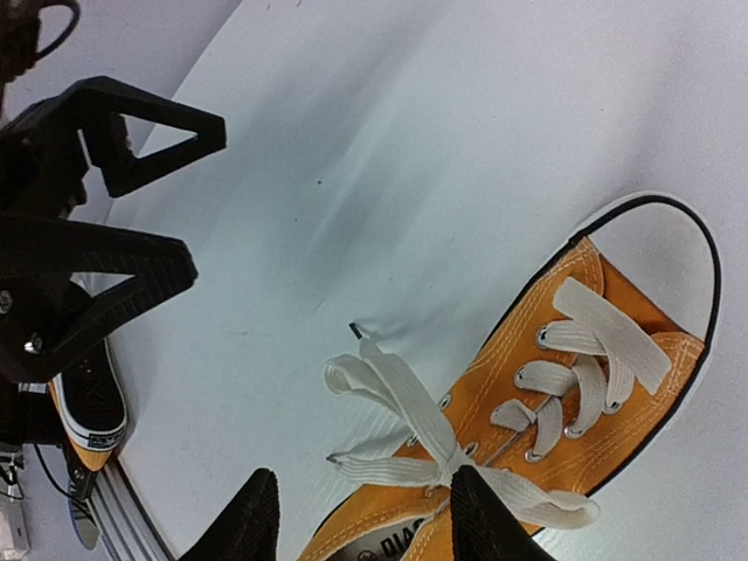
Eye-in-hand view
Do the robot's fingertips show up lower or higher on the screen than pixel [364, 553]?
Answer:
In the picture, the robot's fingertips appear higher than pixel [364, 553].
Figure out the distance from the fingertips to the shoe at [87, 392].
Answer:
It measures 35.1 cm.
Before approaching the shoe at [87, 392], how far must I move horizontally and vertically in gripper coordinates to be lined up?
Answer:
Move the gripper 26.9 cm to the left and 14.7 cm down.
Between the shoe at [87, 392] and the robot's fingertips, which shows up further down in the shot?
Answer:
The robot's fingertips are further down in the shot.
